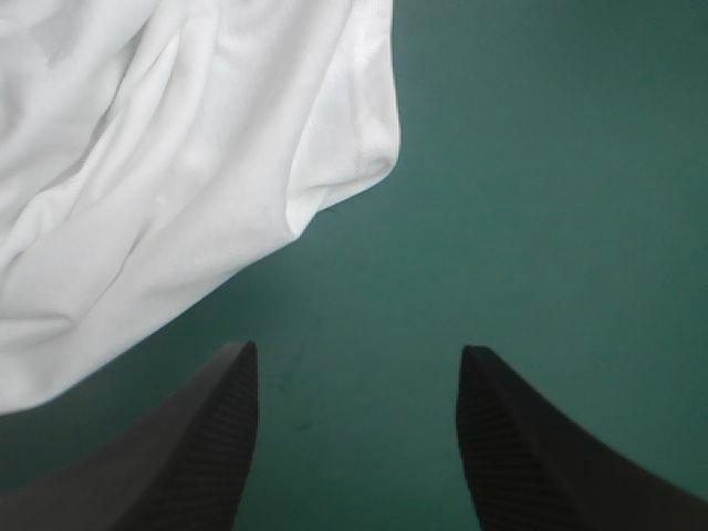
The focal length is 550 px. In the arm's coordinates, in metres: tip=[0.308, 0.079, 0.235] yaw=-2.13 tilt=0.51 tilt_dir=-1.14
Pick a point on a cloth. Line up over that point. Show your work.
Cloth: at (178, 133)
Going straight down, the gripper lands at: (264, 322)
Error right in the image: about -0.041 m
Error up in the image: about 0.086 m
Image right, in the arm's axes = (cos(yaw), sin(yaw)) = (cos(-2.13), sin(-2.13)) = (-0.531, -0.848)
Image up, in the arm's axes = (-sin(yaw), cos(yaw)) = (0.848, -0.531)
Move = error right * image right + error up * image up = -0.041 * (-0.531, -0.848) + 0.086 * (0.848, -0.531) = (0.095, -0.011) m
Target = tip + move = (0.308, 0.079) + (0.095, -0.011) = (0.403, 0.068) m
Length of the move = sqrt(0.095^2 + (-0.011)^2) = 0.096 m
Lined up before the move (within 0.02 m)? 0.096 >= 0.02, so no
